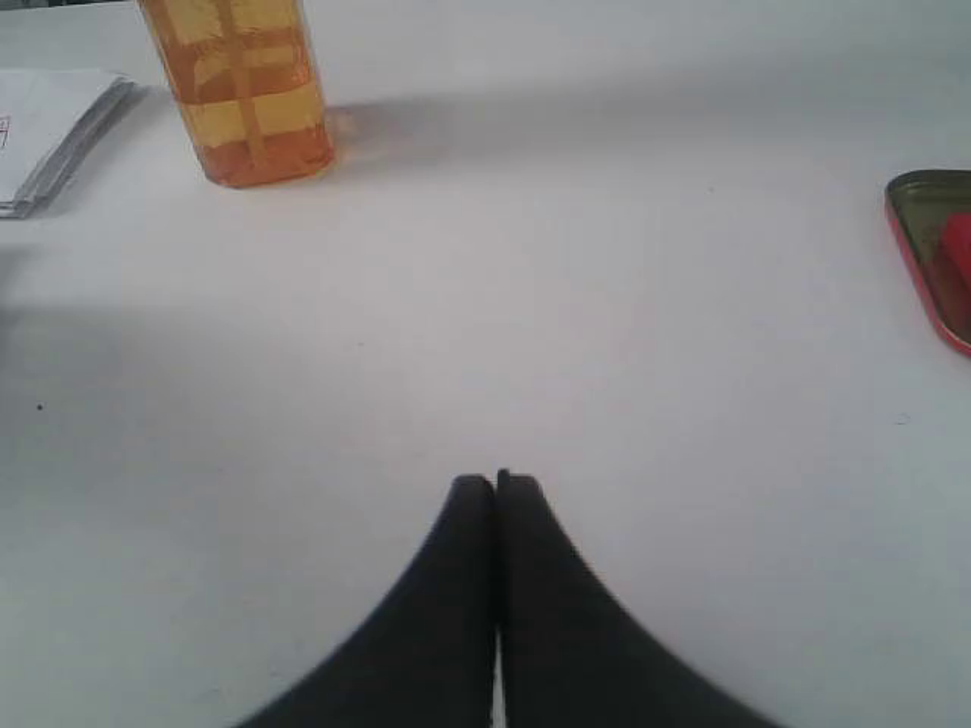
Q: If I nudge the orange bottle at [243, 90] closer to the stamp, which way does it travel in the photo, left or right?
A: Right.
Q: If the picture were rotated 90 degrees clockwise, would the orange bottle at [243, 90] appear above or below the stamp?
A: Above.
